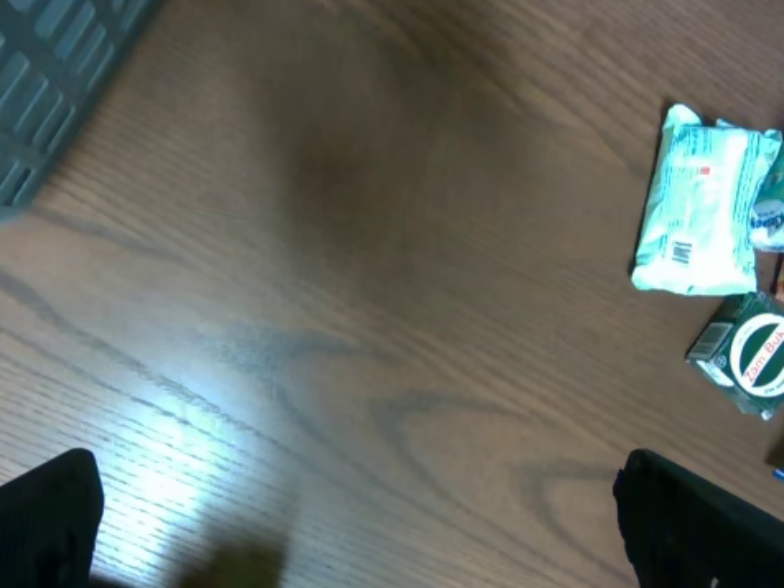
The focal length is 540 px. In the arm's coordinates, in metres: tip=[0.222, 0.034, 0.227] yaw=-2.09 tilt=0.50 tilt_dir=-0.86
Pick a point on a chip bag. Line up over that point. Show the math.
Chip bag: pixel (715, 158)
Spot straight below the gripper: (284, 350)
Offset right in the picture ≈ 0.269 m
Offset up in the picture ≈ 0.122 m
Picture right, in the arm's axes = (cos(yaw), sin(yaw)) = (cos(-2.09), sin(-2.09)) = (-0.496, -0.868)
Picture up, in the arm's axes = (-sin(yaw), cos(yaw)) = (0.868, -0.496)
Move = offset right × picture right + offset up × picture up = 0.269 × (-0.496, -0.868) + 0.122 × (0.868, -0.496) = (-0.028, -0.294) m
Target = tip + move = (0.222, 0.034) + (-0.028, -0.294) = (0.194, -0.260) m
Distance to move = √((-0.028)² + (-0.294)²) = 0.295 m
Lined up before the move (within 0.02 m)? 0.295 ≥ 0.02, so no
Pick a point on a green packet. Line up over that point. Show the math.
Green packet: pixel (751, 351)
Spot straight below the gripper: (284, 350)
Offset right in the picture ≈ 0.308 m
Offset up in the picture ≈ -0.001 m
Picture right, in the arm's axes = (cos(yaw), sin(yaw)) = (cos(-2.09), sin(-2.09)) = (-0.496, -0.868)
Picture up, in the arm's axes = (-sin(yaw), cos(yaw)) = (0.868, -0.496)
Move = offset right × picture right + offset up × picture up = 0.308 × (-0.496, -0.868) + (-0.001) × (0.868, -0.496) = (-0.154, -0.267) m
Target = tip + move = (0.222, 0.034) + (-0.154, -0.267) = (0.068, -0.233) m
Distance to move = √((-0.154)² + (-0.267)²) = 0.308 m
Lined up before the move (within 0.02 m)? 0.308 ≥ 0.02, so no
